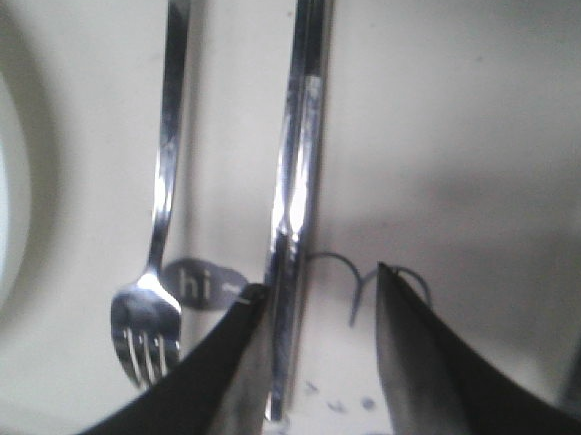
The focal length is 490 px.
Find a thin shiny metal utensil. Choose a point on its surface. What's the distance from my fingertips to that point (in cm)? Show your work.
Where the fingertips would meet: pixel (329, 318), depth ≈ 11.7 cm
Thin shiny metal utensil: pixel (298, 155), depth ≈ 15.2 cm
Ahead = object depth − fingertip depth = 15.2 − 11.7 = 3.5 cm
Right of the fingertips ≈ -0.9 cm
Down from the fingertips ≈ -4.1 cm
Distance = √(ahead² + right² + down²) = √(3.5² + (-0.9)² + (-4.1)²) = 5.5 cm
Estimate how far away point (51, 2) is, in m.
0.157
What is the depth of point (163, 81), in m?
0.154
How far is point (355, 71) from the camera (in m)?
0.145
